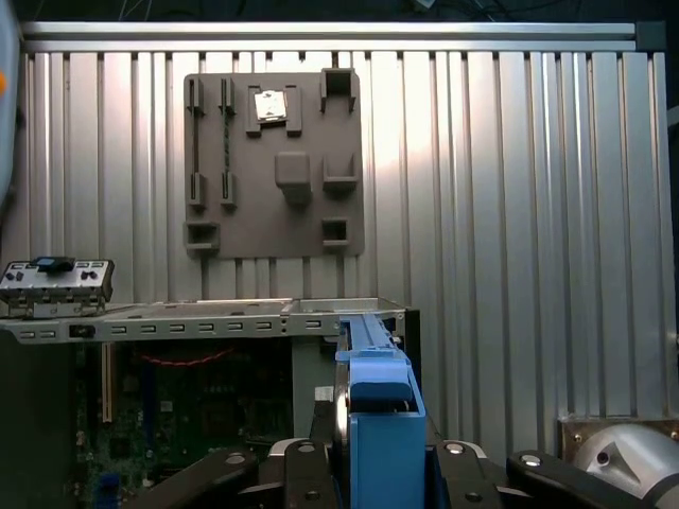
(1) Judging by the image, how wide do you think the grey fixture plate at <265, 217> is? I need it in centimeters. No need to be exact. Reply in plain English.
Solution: The span of the grey fixture plate at <265, 217> from edge to edge is 20 cm.
